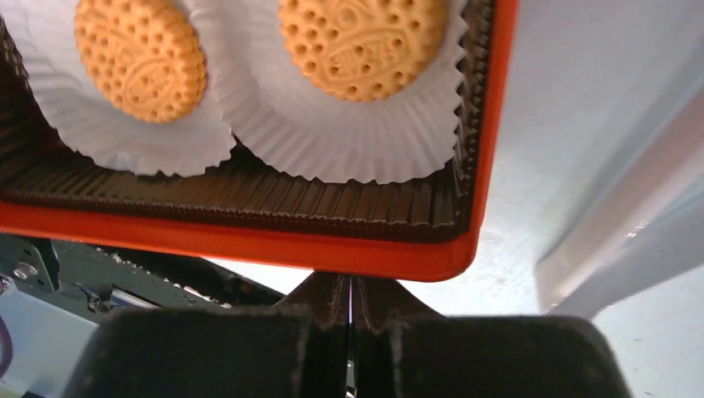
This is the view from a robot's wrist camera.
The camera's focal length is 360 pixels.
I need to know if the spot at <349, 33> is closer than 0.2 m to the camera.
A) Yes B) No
A

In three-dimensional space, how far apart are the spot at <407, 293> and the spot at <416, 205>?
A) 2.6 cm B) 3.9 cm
A

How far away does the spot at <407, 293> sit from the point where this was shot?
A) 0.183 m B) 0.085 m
B

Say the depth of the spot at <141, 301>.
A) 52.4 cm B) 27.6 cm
B

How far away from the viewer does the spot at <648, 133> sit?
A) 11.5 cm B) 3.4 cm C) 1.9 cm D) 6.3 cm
A

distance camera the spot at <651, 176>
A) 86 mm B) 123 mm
B

